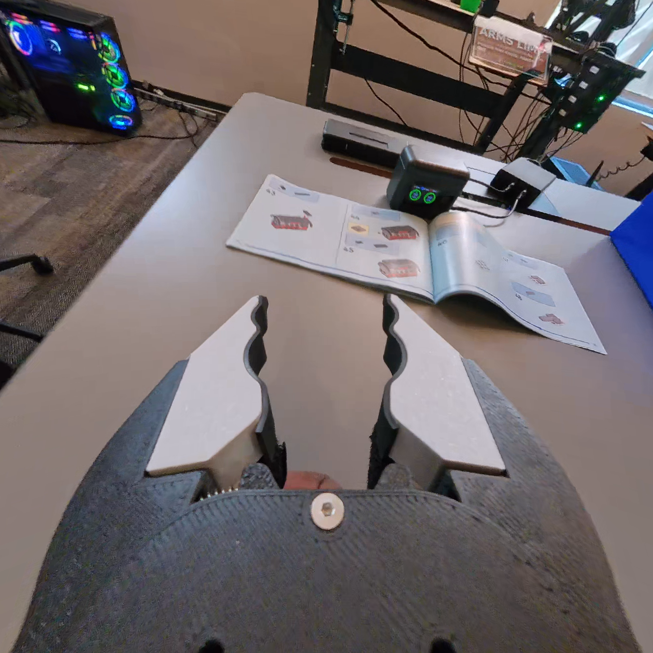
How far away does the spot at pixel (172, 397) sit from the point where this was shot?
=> 7.8 cm
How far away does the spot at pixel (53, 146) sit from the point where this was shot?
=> 157.5 cm
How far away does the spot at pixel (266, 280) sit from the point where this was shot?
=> 22.9 cm
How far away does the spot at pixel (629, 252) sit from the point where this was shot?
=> 37.9 cm
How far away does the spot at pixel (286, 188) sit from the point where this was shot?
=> 30.9 cm
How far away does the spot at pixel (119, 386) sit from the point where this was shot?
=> 15.9 cm
